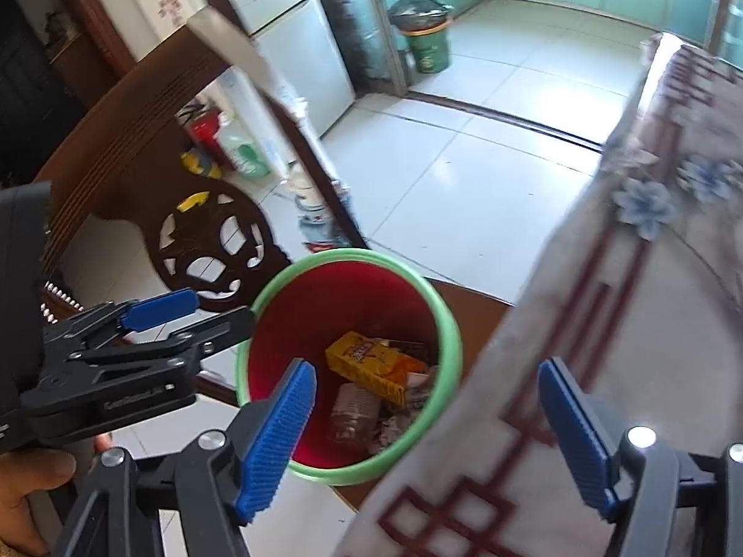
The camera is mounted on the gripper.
**Tell me the width of the yellow box seen at column 381, row 368 in the real world. Give it in centimeters.**
6.2 centimetres

**What's the depth to the yellow box seen at column 381, row 368? Give it in centimeters.**
46.8 centimetres

